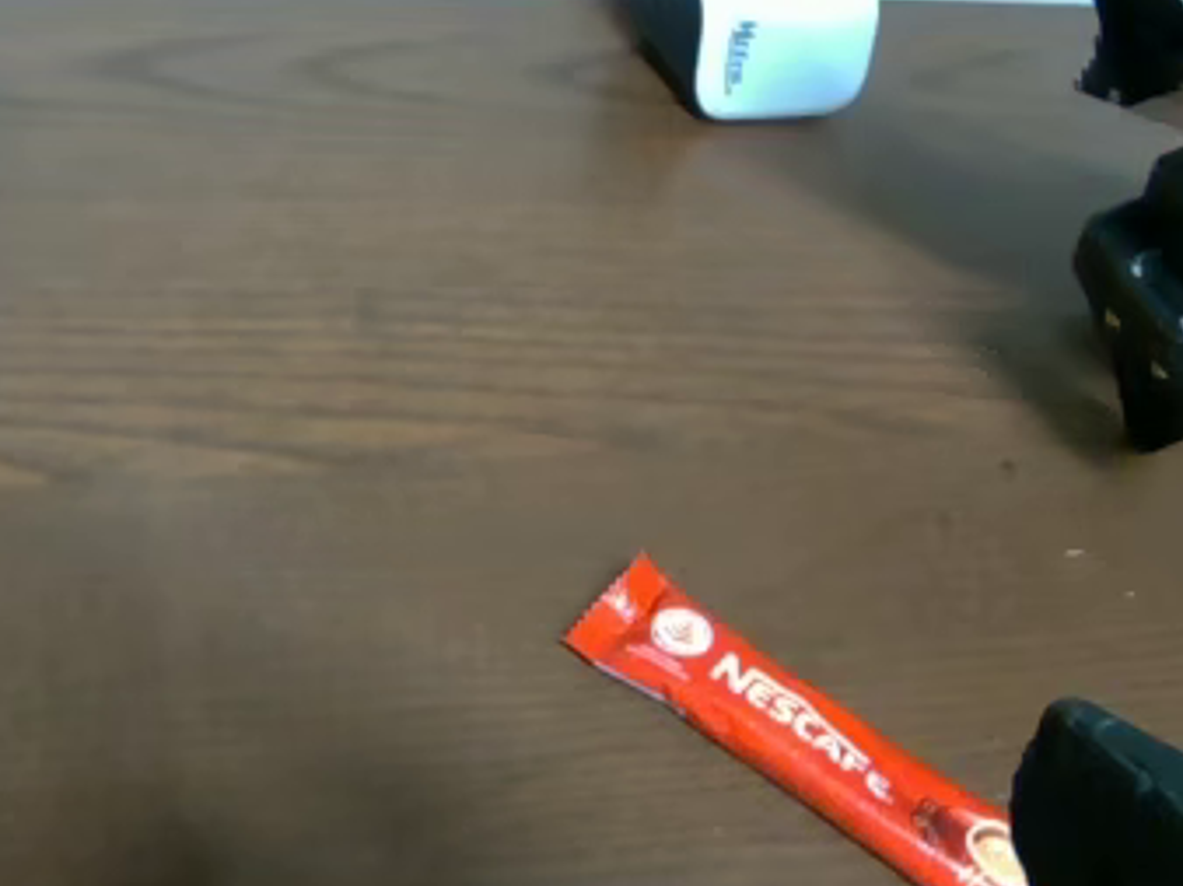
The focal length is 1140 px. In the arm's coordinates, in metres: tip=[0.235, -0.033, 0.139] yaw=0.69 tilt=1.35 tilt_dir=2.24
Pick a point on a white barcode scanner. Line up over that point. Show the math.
White barcode scanner: at (754, 5)
Going straight down, the gripper lands: below the picture
Error right in the picture ≈ 0.128 m
Error up in the picture ≈ 0.419 m
Picture right, in the arm's axes = (cos(yaw), sin(yaw)) = (cos(0.69), sin(0.69)) = (0.771, 0.637)
Picture up, in the arm's axes = (-sin(yaw), cos(yaw)) = (-0.637, 0.771)
Move = error right · picture right + error up · picture up = 0.128 · (0.771, 0.637) + 0.419 · (-0.637, 0.771) = (-0.168, 0.405) m
Goal = tip + move = (0.235, -0.033) + (-0.168, 0.405) = (0.067, 0.372) m
Distance to move = √((-0.168)² + 0.405²) = 0.438 m
Lined up before moving (within 0.02 m)? 0.438 ≥ 0.02, so no
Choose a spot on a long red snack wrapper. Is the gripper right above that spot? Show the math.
Long red snack wrapper: at (645, 635)
Going straight down, the gripper lands: below the picture
Error right in the picture ≈ 0.059 m
Error up in the picture ≈ 0.125 m
Picture right, in the arm's axes = (cos(yaw), sin(yaw)) = (cos(0.69), sin(0.69)) = (0.771, 0.637)
Picture up, in the arm's axes = (-sin(yaw), cos(yaw)) = (-0.637, 0.771)
Move = error right · picture right + error up · picture up = 0.059 · (0.771, 0.637) + 0.125 · (-0.637, 0.771) = (-0.034, 0.134) m
Goal = tip + move = (0.235, -0.033) + (-0.034, 0.134) = (0.201, 0.101) m
Distance to move = √((-0.034)² + 0.134²) = 0.138 m
Lined up (within 0.02 m)? 0.138 ≥ 0.02, so no
